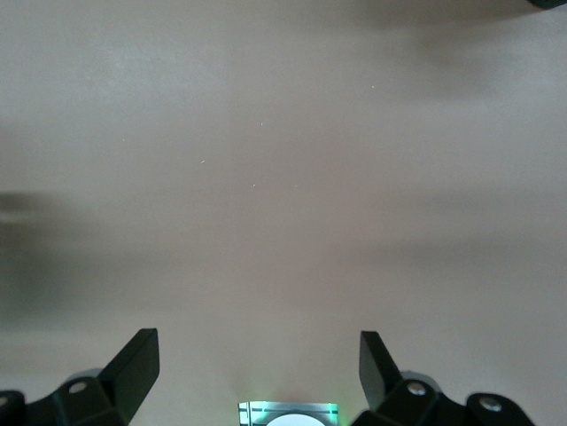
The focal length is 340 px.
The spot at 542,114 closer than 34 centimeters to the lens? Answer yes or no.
no
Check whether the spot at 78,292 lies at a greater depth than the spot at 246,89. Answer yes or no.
yes
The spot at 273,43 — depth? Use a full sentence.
The distance between the lens and the spot at 273,43 is 49.6 centimeters.
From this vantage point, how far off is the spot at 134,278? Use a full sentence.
The range from the camera to the spot at 134,278 is 61.4 centimeters.
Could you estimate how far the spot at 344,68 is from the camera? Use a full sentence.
The camera is separated from the spot at 344,68 by 50.0 centimeters.
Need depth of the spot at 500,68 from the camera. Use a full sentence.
Measured from the camera, the spot at 500,68 is 49.0 centimeters away.
